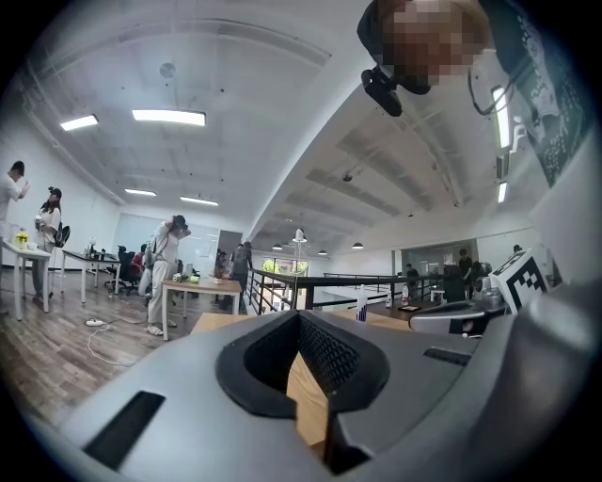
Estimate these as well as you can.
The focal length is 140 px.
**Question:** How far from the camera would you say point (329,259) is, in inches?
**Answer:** ~270 inches

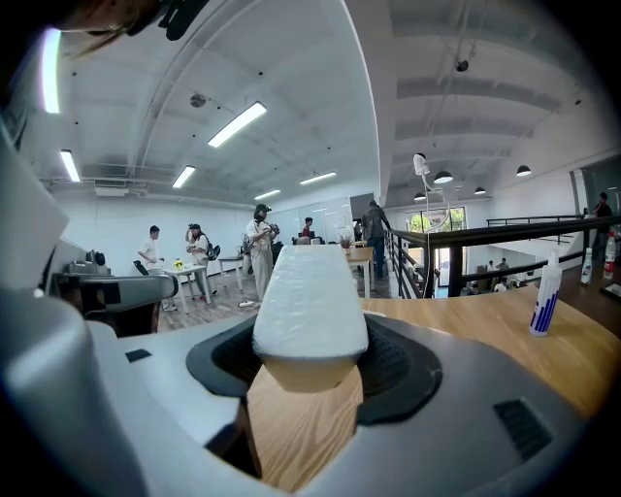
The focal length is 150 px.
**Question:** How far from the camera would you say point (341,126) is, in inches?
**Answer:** ~119 inches

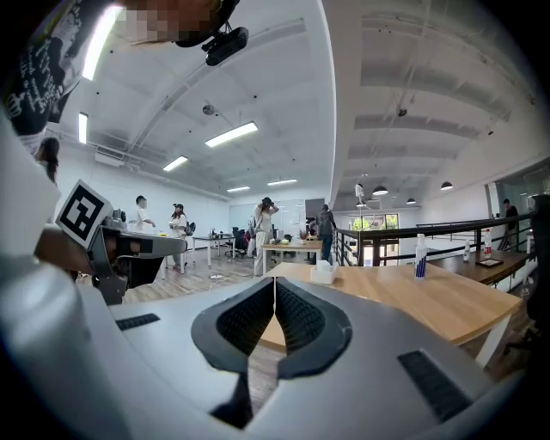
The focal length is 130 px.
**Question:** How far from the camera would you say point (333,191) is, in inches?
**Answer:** ~147 inches

